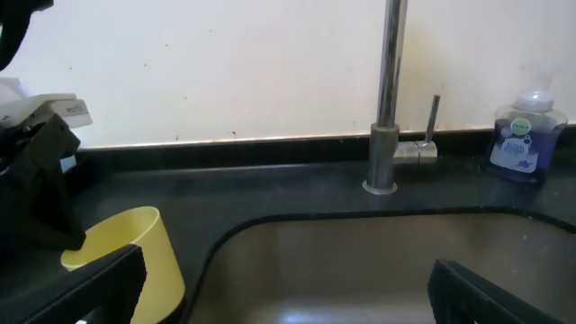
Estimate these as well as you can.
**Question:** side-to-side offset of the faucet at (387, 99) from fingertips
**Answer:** 10.4 cm right

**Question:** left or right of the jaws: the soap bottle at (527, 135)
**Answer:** right

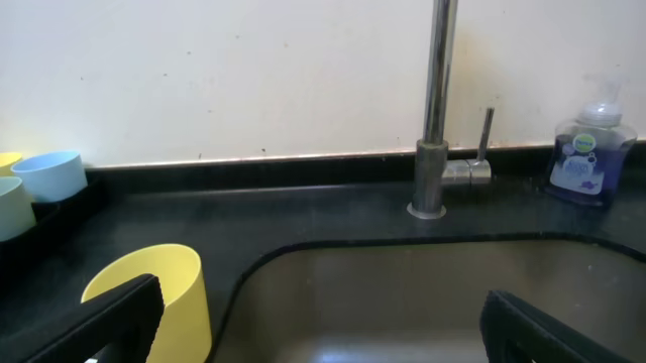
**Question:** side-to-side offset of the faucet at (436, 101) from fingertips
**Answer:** 10.5 cm right

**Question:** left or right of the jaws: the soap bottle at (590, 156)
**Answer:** right

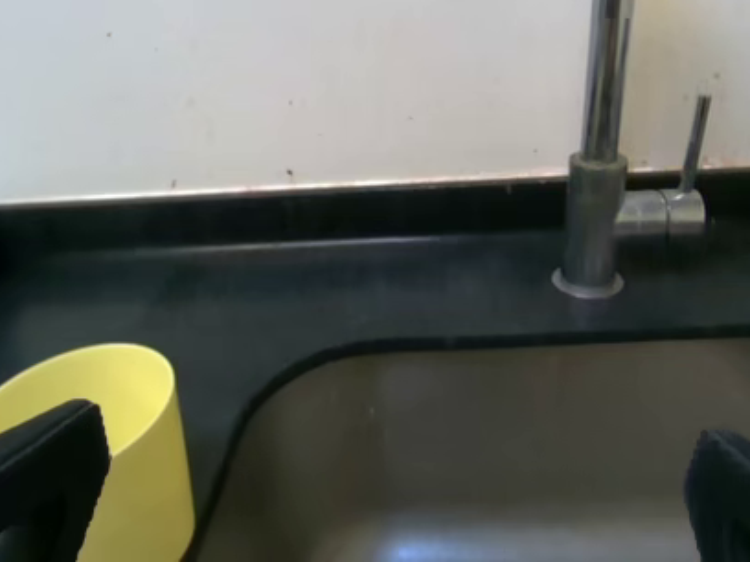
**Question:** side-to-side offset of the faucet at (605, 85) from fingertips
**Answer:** 10.5 cm right

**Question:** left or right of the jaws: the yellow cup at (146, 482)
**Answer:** left

